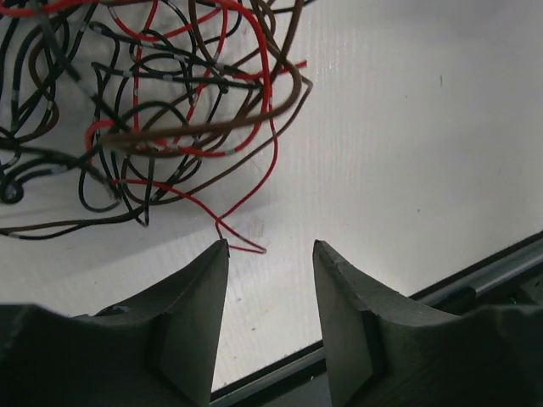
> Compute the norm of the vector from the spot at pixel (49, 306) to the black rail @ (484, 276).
34.8 centimetres.
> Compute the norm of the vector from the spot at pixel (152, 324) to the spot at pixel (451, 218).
24.4 centimetres.
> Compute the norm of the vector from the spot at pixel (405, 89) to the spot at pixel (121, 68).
13.8 centimetres.
